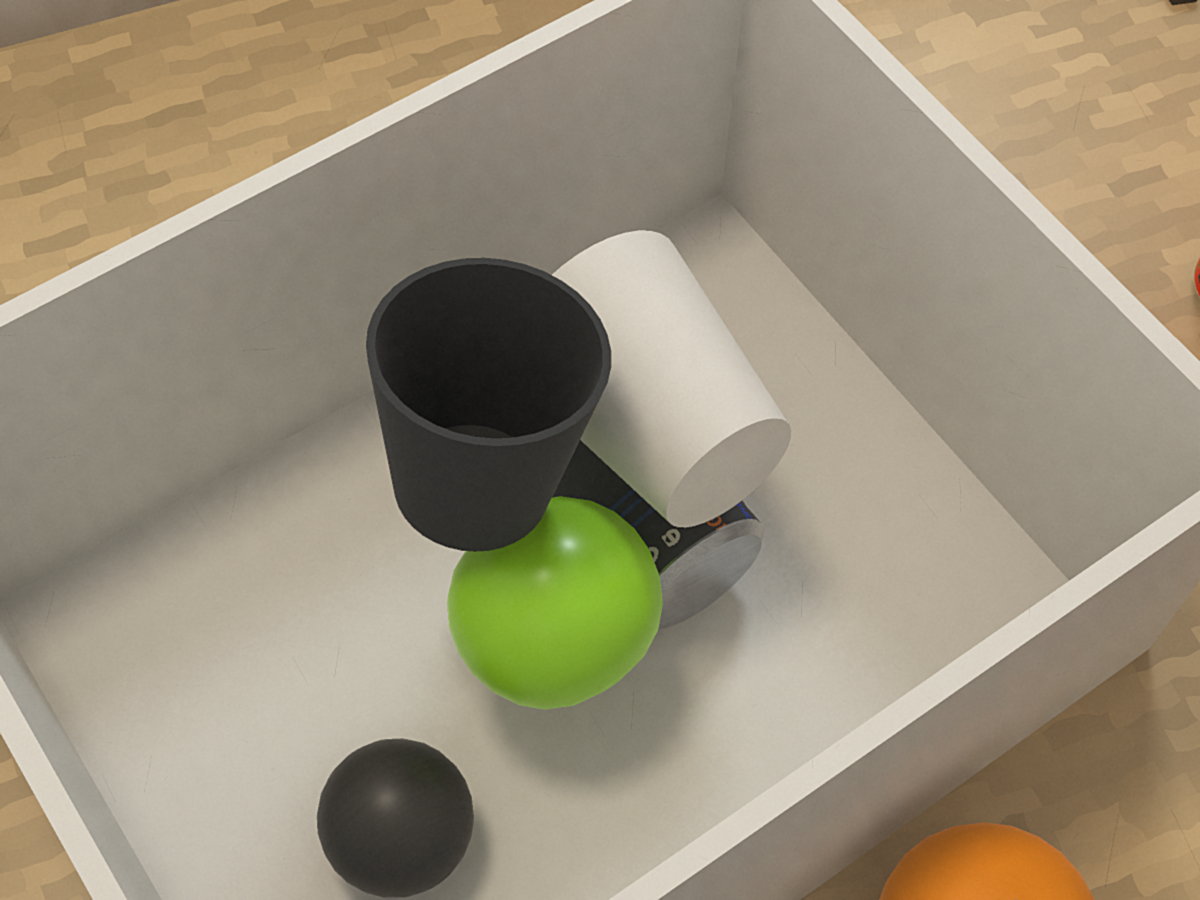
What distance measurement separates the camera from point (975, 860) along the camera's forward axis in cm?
62.1

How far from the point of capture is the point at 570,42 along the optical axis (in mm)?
681

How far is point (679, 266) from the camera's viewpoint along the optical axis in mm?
665

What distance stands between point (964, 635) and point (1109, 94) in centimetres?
31.4

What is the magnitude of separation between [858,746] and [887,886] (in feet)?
0.423

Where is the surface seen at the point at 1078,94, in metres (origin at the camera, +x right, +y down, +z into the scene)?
(0.242, -0.180, 0.883)

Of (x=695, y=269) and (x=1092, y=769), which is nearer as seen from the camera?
(x=1092, y=769)

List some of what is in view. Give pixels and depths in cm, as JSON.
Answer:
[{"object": "ball", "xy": [395, 818], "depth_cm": 63.7}]

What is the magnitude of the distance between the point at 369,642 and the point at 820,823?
23.1 centimetres

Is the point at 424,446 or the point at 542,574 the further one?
the point at 542,574

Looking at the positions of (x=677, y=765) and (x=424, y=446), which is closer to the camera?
(x=424, y=446)

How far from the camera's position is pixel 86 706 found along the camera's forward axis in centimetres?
71.7

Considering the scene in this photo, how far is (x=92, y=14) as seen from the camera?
935 millimetres

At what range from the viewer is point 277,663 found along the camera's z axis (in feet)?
2.385

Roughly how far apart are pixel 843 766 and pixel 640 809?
0.180 m

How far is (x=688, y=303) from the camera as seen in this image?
2.133 ft

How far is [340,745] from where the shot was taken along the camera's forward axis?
71.0 cm

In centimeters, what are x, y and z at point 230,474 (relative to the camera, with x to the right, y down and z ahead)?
(-16.3, 1.1, 77.0)
